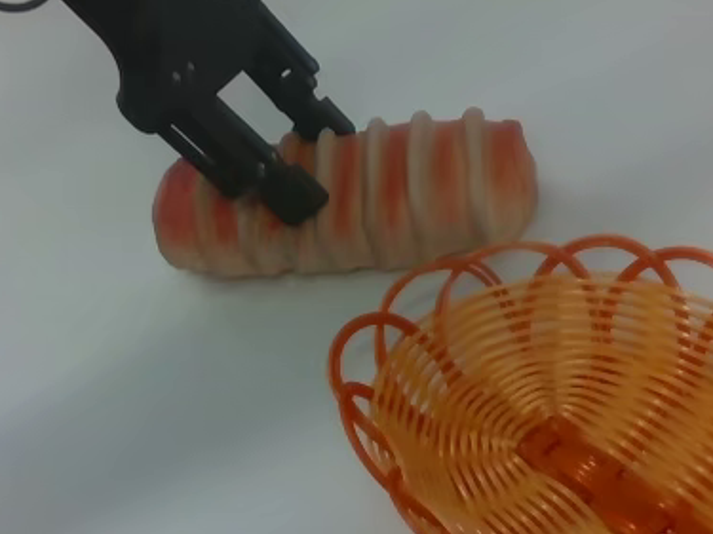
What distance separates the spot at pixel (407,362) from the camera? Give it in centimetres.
about 35.8cm
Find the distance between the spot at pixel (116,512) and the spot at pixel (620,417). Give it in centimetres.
about 16.5cm
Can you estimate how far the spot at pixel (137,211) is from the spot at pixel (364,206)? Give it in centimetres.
about 13.4cm
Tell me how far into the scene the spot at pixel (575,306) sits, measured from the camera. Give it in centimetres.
about 35.7cm
